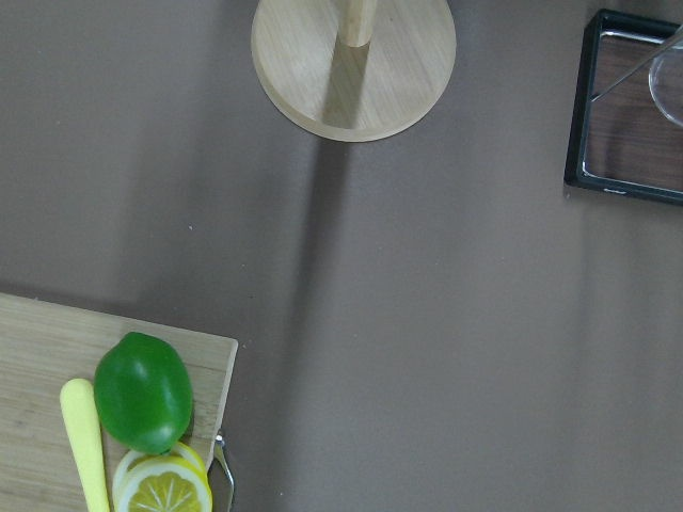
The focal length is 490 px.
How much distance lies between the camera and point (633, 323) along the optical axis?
1.164 ft

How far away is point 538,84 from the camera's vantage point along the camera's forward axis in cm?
37.3

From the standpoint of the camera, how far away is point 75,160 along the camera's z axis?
0.354 m

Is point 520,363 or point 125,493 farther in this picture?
point 520,363

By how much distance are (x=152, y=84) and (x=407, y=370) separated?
278mm

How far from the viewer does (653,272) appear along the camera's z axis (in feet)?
1.179

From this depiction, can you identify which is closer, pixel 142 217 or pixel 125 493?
pixel 125 493

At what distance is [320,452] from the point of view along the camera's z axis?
0.338 meters

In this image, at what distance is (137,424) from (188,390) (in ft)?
0.113

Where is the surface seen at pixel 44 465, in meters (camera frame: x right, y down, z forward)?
(-0.191, 0.136, 0.315)

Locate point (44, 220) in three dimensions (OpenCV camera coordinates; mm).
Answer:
(-211, -24, 349)

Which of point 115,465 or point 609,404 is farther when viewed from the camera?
point 609,404

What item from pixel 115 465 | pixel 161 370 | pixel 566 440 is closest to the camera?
pixel 161 370

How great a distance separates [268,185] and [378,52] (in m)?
0.126

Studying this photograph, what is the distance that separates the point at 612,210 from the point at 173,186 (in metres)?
0.321

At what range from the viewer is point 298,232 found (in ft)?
1.162

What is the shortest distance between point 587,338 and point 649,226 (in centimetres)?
9.6

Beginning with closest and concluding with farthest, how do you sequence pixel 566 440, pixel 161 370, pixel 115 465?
pixel 161 370
pixel 115 465
pixel 566 440

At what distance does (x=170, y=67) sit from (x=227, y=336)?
202 mm

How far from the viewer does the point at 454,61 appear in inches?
14.37

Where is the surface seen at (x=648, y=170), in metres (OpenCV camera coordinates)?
(0.224, -0.062, 0.362)

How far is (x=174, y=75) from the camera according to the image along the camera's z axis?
1.193 feet

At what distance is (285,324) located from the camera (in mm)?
347
